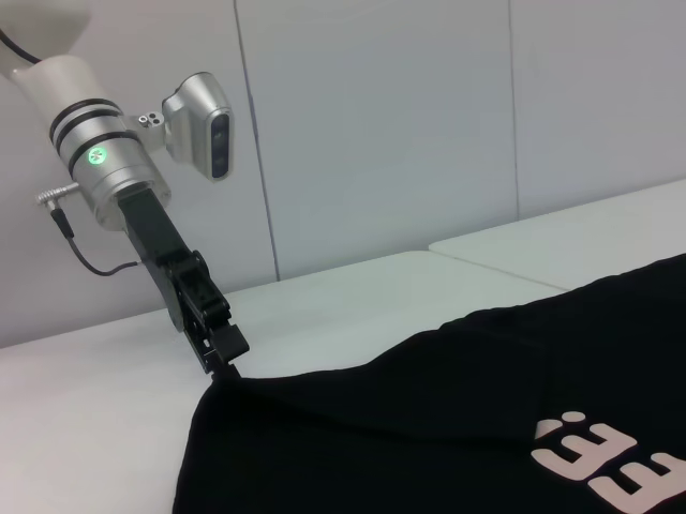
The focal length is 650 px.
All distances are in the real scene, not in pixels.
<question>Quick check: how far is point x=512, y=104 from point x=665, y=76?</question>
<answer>0.291 m</answer>
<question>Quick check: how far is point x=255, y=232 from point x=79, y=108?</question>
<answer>0.342 m</answer>
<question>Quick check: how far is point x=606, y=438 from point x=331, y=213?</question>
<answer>0.524 m</answer>
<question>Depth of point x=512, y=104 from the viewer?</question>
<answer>0.929 m</answer>
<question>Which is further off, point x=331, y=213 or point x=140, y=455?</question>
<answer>point x=331, y=213</answer>
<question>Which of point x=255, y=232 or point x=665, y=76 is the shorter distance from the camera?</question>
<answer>point x=255, y=232</answer>
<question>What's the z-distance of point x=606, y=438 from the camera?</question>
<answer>0.383 m</answer>
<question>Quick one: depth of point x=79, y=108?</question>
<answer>0.492 m</answer>
